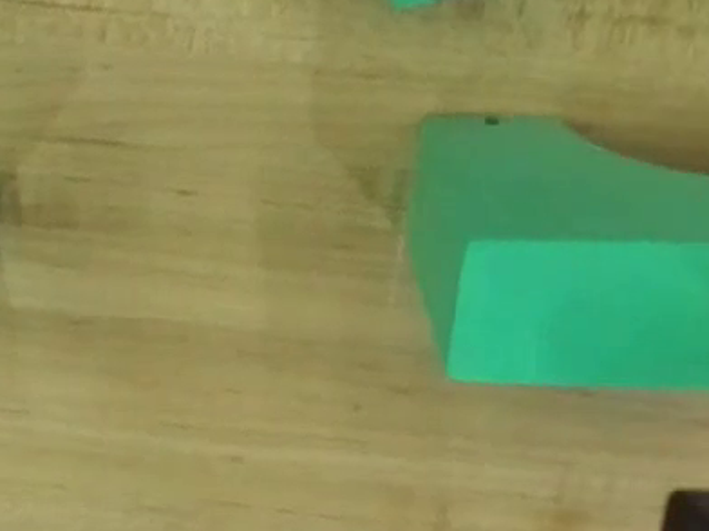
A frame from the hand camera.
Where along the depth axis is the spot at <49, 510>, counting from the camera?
~417 mm
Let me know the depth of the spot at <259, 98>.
~361 mm
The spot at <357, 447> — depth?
~415 mm
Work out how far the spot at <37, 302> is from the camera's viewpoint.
~382 mm
